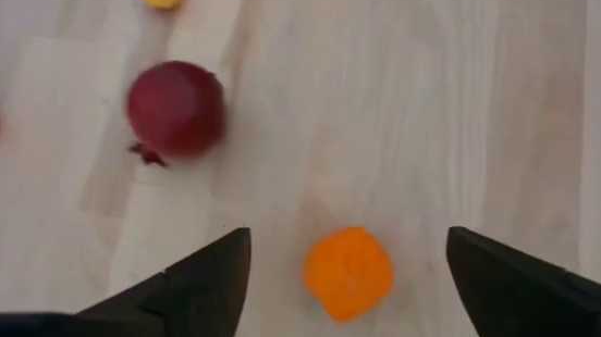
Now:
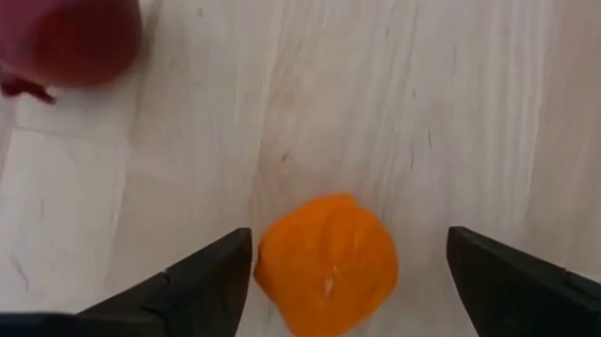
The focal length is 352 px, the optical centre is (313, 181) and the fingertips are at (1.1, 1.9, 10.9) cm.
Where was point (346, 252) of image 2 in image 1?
[360, 264]
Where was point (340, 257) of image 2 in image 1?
[356, 267]
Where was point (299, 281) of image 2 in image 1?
[332, 281]
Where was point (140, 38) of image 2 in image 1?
[221, 125]
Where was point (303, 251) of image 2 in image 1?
[333, 264]
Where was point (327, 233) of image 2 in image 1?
[347, 252]
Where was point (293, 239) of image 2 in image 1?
[326, 256]
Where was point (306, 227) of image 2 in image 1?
[334, 249]
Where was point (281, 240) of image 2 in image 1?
[318, 257]
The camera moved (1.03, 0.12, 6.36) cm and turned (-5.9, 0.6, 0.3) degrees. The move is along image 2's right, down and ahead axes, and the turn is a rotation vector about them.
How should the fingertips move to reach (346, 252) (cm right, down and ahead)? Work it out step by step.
Match in image 1: (360, 264)
Lens distortion: small
Corrected for the turn = (360, 264) rotated by (5.9, -0.6, -0.3) degrees = (356, 226)
Parallax in y = 226 - 252 = -26 px
Pixels from centre = 226 - 181 = 45 px
Depth = (focal length * move down - pixels from centre * move ahead) / parallax = (352 * 0.12 - 45 * 6.36) / (-26) = (42.24 - 286.2) / (-26) = -243.96 / (-26) = 9.4 cm
Right of the camera = (x - centre x) * depth / focal length = (346 - 313) * 9.4 / 352 = 0.9 cm
Down from the camera = (y - centre y) * depth / focal length = (252 - 181) * 9.4 / 352 = 1.9 cm
From the fingertips = (right, down, depth) - fingertips = (0.9, 1.9, 9.4) - (1.1, 1.9, 10.9) = (-0.2, 0.0, -1.5) cm
Would closing now pinch that exact spot? yes
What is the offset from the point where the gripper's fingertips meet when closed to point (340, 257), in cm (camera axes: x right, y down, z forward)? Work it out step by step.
Match in image 1: (356, 267)
Lens distortion: small
Corrected for the turn = (356, 267) rotated by (5.9, -0.6, -0.3) degrees = (352, 229)
Parallax in y = 229 - 257 = -28 px
Pixels from centre = 229 - 181 = 48 px
Depth = (focal length * move down - pixels from centre * move ahead) / parallax = (352 * 0.12 - 48 * 6.36) / (-28) = (42.24 - 305.28) / (-28) = -263.04 / (-28) = 9.4 cm
Right of the camera = (x - centre x) * depth / focal length = (340 - 313) * 9.4 / 352 = 0.7 cm
Down from the camera = (y - centre y) * depth / focal length = (257 - 181) * 9.4 / 352 = 2.0 cm
From the fingertips = (right, down, depth) - fingertips = (0.7, 2.0, 9.4) - (1.1, 1.9, 10.9) = (-0.4, 0.1, -1.5) cm
Would closing now pinch that exact spot? yes
